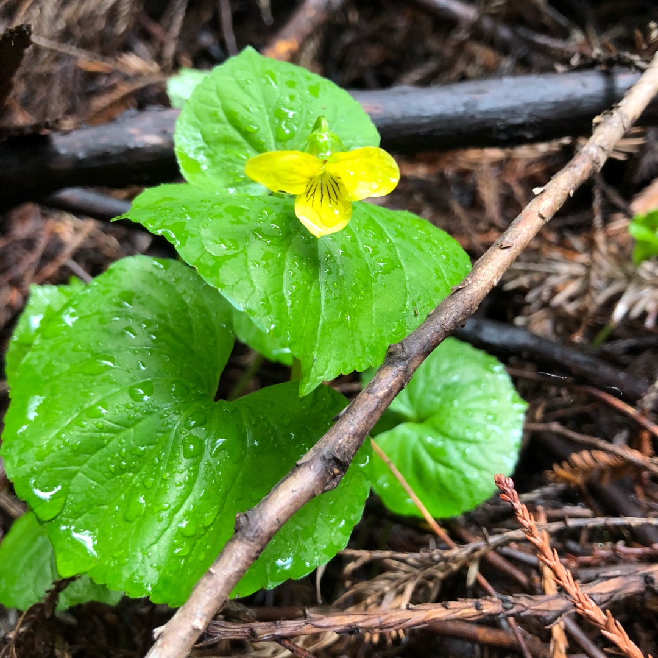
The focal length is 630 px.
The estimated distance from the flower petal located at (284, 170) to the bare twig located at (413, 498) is 0.079 m.
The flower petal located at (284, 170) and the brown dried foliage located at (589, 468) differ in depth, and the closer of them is the flower petal.
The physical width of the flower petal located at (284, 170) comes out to 0.007 m.
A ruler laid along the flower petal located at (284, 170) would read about 0.014 m.
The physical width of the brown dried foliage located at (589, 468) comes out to 0.008 m.
